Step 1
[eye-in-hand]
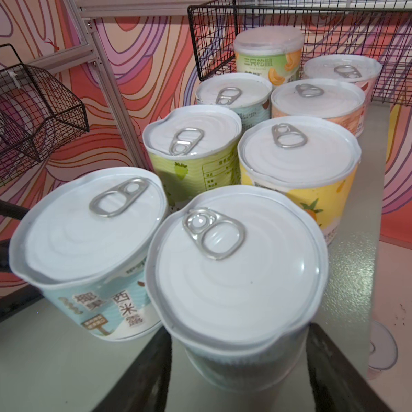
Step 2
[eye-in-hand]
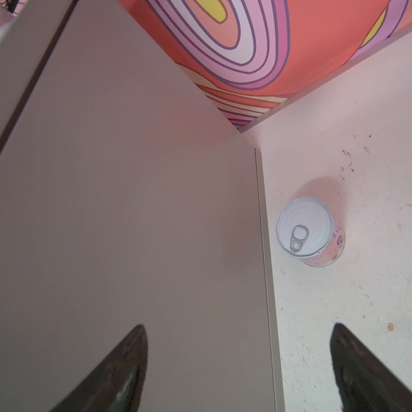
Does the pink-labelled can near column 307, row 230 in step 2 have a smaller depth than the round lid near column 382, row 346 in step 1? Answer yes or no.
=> yes
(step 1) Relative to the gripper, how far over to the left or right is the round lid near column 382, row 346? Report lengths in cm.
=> right 24 cm
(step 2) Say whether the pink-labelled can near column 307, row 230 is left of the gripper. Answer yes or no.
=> no
